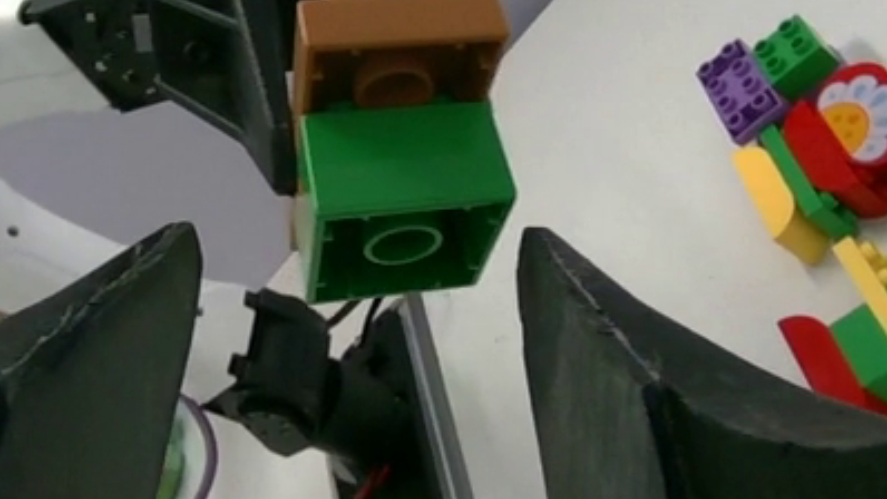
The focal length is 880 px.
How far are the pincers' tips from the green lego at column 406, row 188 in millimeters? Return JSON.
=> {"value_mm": 19}
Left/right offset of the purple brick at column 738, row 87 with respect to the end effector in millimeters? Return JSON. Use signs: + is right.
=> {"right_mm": 194}
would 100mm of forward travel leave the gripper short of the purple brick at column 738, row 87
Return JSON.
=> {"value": true}
